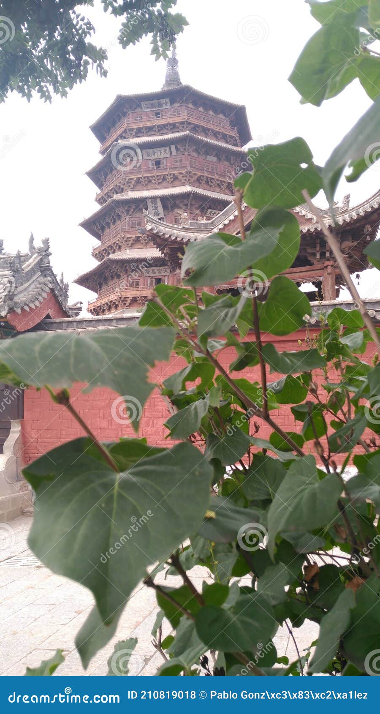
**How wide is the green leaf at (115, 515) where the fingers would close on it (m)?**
Edge to edge, the green leaf at (115, 515) spans 0.088m.

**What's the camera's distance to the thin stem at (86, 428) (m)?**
Along the camera's viewing axis, the thin stem at (86, 428) is 0.266m out.

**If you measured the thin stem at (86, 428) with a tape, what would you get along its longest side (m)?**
Along its longest axis, the thin stem at (86, 428) measures 0.050m.

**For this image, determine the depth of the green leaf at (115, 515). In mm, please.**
The z-distance from the camera to the green leaf at (115, 515) is 264mm.

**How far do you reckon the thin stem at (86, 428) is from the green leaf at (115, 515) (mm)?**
From the thin stem at (86, 428) to the green leaf at (115, 515) it is 42mm.

